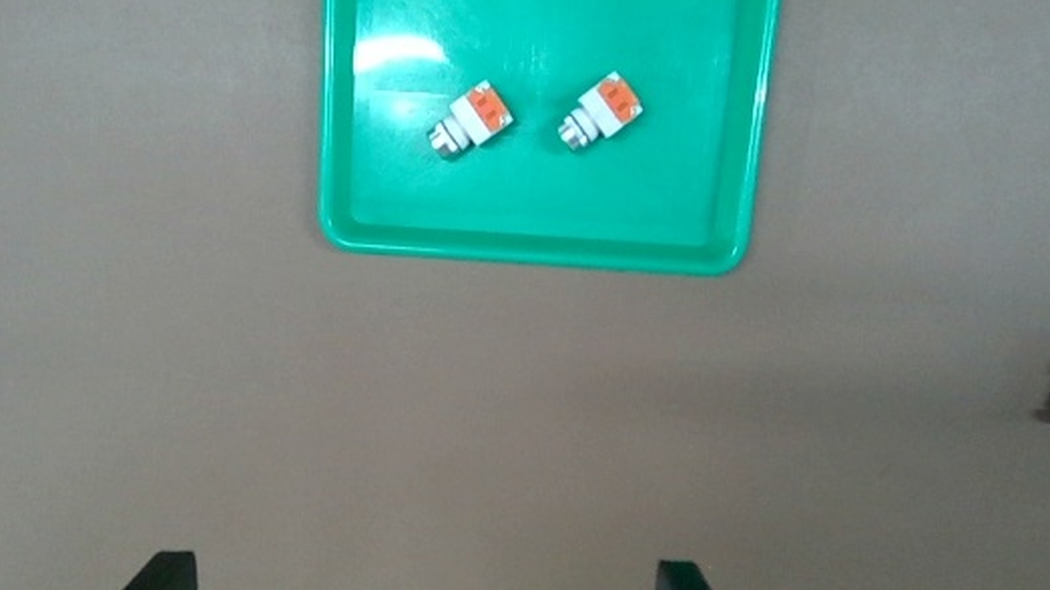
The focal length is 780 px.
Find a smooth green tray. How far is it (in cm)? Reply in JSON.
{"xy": [444, 3], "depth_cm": 60.1}
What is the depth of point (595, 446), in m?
0.67
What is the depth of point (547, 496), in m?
0.68
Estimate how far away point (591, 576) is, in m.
0.70
